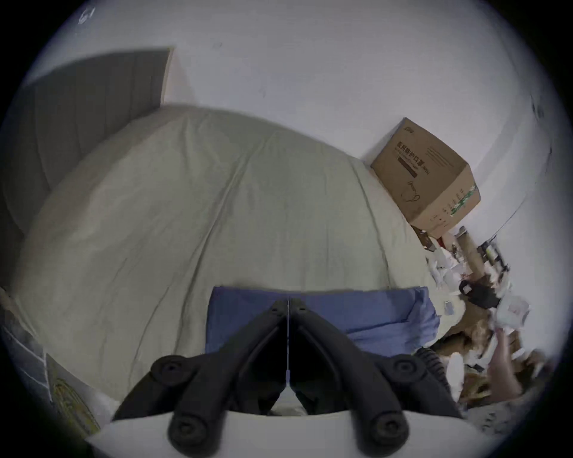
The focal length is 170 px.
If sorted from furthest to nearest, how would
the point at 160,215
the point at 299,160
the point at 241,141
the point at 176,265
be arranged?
the point at 299,160 → the point at 241,141 → the point at 160,215 → the point at 176,265

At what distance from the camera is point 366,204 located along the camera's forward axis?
65.0cm

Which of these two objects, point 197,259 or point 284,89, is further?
point 284,89

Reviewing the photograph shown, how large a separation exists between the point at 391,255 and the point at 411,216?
0.505 metres

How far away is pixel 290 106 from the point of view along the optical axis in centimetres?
82.1

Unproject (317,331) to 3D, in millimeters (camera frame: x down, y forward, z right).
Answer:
(47, 69, 14)

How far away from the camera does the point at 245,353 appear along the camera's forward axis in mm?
57

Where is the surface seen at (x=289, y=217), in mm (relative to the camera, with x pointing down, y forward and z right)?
(-30, 399, 6)

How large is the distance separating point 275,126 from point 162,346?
102.3 centimetres

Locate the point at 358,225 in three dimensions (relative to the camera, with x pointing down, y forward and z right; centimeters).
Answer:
(-1.3, 51.0, 22.9)

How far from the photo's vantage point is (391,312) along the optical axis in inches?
12.74

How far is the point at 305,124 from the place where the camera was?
36.07 inches

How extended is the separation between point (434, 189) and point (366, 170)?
473 mm

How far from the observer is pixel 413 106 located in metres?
0.769

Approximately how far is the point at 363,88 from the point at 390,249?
95.7 centimetres

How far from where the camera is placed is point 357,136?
3.261 ft

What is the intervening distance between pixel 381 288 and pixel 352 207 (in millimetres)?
303

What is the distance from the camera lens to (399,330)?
29.4 centimetres

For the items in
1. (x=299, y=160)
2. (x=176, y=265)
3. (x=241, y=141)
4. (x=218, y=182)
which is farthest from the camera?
(x=299, y=160)

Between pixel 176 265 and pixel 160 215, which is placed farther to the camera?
pixel 160 215

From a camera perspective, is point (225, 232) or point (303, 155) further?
point (303, 155)

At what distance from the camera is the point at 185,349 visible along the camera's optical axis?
15.9cm

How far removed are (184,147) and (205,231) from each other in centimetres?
33.1
